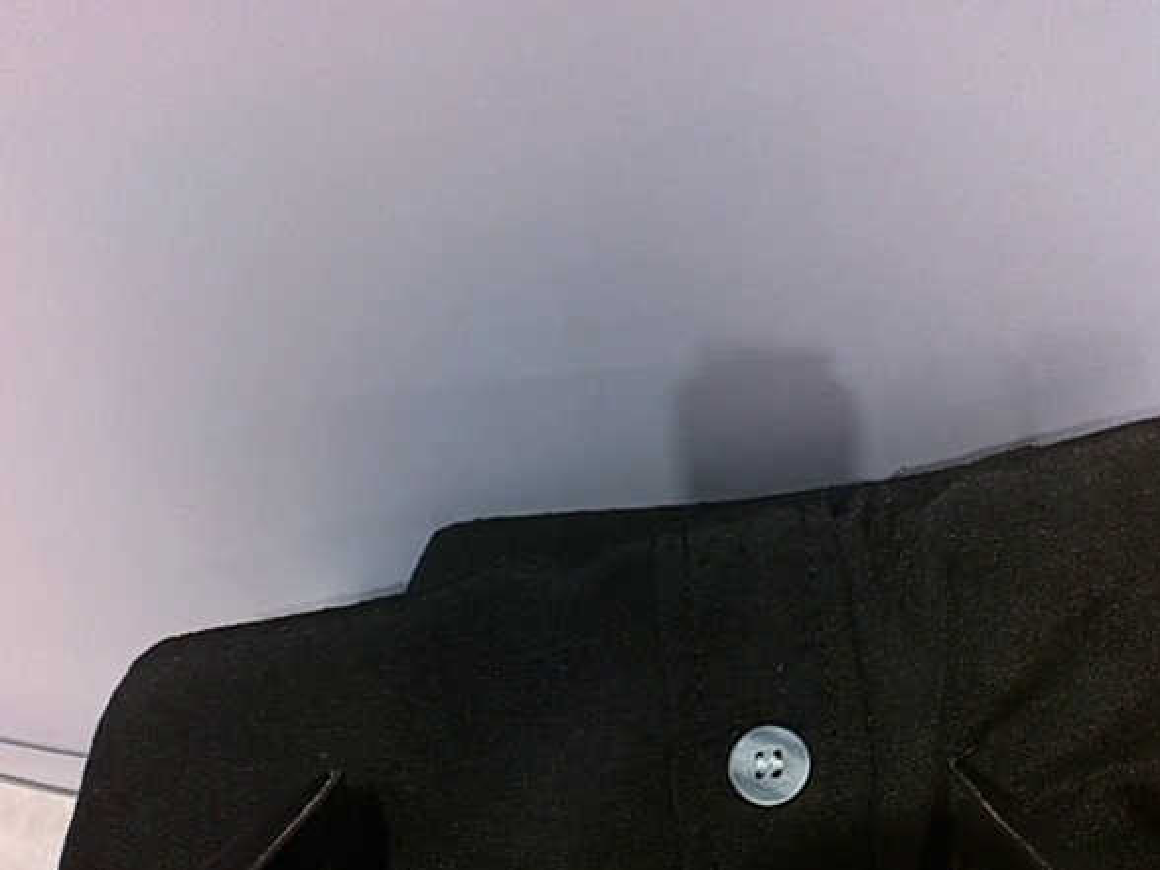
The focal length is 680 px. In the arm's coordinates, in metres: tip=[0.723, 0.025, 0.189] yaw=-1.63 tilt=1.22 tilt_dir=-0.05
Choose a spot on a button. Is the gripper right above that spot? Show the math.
Button: pixel (768, 766)
Going straight down, the gripper lands at: (642, 818)
Offset right in the image ~ 0.018 m
Offset up in the image ~ 0.005 m
Image right, in the arm's axes = (cos(yaw), sin(yaw)) = (cos(-1.63), sin(-1.63)) = (-0.059, -0.998)
Image up, in the arm's axes = (-sin(yaw), cos(yaw)) = (0.998, -0.059)
Move = offset right * image right + offset up * image up = 0.018 * (-0.059, -0.998) + 0.005 * (0.998, -0.059) = (0.004, -0.018) m
Goal = tip + move = (0.723, 0.025) + (0.004, -0.018) = (0.727, 0.007) m
Distance to move = sqrt(0.004**2 + (-0.018)**2) = 0.018 m
Lined up (within 0.02 m)? 0.018 < 0.02, so yes
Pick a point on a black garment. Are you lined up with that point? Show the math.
Black garment: pixel (494, 691)
Going straight down, the gripper lands at: (642, 818)
Offset right in the image ~ -0.024 m
Offset up in the image ~ 0.021 m
Image right, in the arm's axes = (cos(yaw), sin(yaw)) = (cos(-1.63), sin(-1.63)) = (-0.059, -0.998)
Image up, in the arm's axes = (-sin(yaw), cos(yaw)) = (0.998, -0.059)
Move = offset right * image right + offset up * image up = -0.024 * (-0.059, -0.998) + 0.021 * (0.998, -0.059) = (0.022, 0.023) m
Goal = tip + move = (0.723, 0.025) + (0.022, 0.023) = (0.745, 0.048) m
Distance to move = sqrt(0.022**2 + 0.023**2) = 0.032 m
Lined up (within 0.02 m)? 0.032 >= 0.02, so no
